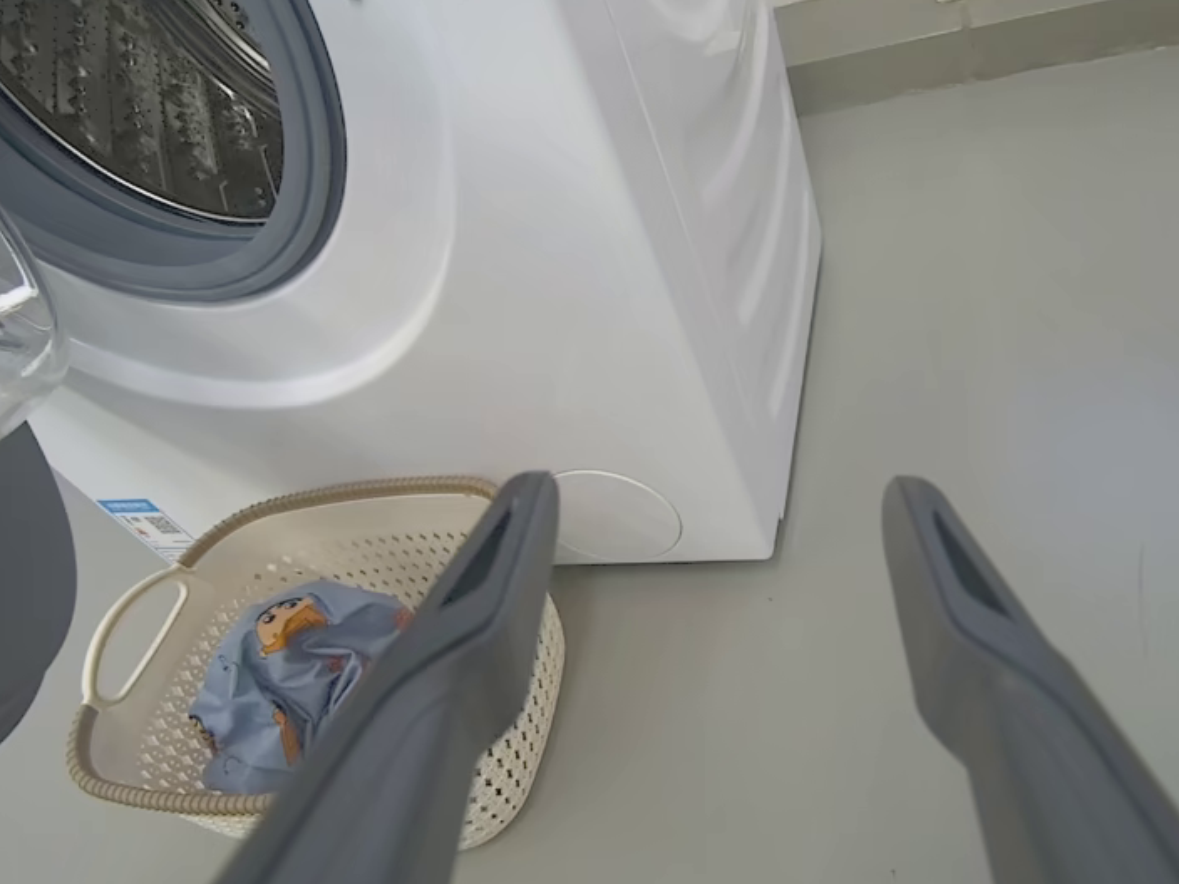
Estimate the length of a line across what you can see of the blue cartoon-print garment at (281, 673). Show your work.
Real span ≈ 14.8 cm
Edge pixels: (205, 772), (349, 587)
Span in pixels = sqrt((349 - 205)^2 + (772 - 587)^2) = 234 px
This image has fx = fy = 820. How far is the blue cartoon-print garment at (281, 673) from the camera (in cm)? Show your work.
Distance from the camera = focal length * real span / span in pixels = 820 * 14.8 / 234 = 51.9 cm
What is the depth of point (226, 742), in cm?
50.1
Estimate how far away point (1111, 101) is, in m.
0.90
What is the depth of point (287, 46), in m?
0.37
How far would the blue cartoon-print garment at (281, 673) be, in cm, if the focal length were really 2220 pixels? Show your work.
Distance from the camera = focal length * real span / span in pixels = 2220 * 14.8 / 234 = 140.4 cm
